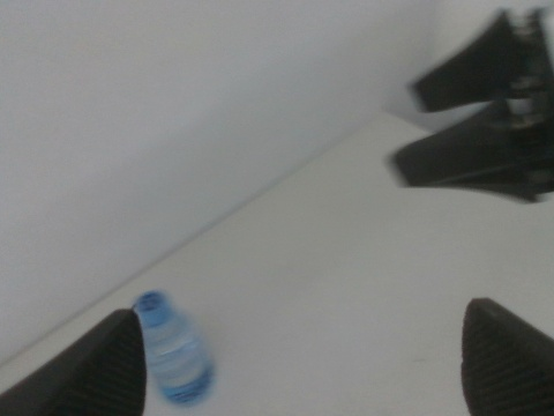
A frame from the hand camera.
Q1. How distant is the bottle near (173,358) from the spot at pixel (134,295) (inches)? Answer in a sentence.
A1. That's roughly 7.9 in.

Q2. The bottle near (173,358) and the spot at pixel (51,322): which one is nearer to the camera? Tell me briefly.
A2. the bottle near (173,358)

Q3. Which of the spot at pixel (330,37) and the spot at pixel (182,67) is the camera farther from? Answer in a sentence.
A3. The spot at pixel (330,37) is deeper.

Q4. does the spot at pixel (423,44) sit further than 20 in away from the lens
A4. Yes.

Q5. How far is the spot at pixel (134,295) from where the picture was taken (inches)? Answer in a sentence.
A5. I'd estimate 27.8 in.

Q6. distance camera the spot at pixel (188,141)
[inches] Tell me briefly.
A6. Somewhere near 26.6 in.

Q7. What distance separates the spot at pixel (532,230) from the camera (inches)? Tell me briefly.
A7. Depth: 28.2 in.

Q8. In the actual world, the spot at pixel (188,141) is how far from the spot at pixel (330,37) (inches)? Tell me briefly.
A8. 10.4 in or so.

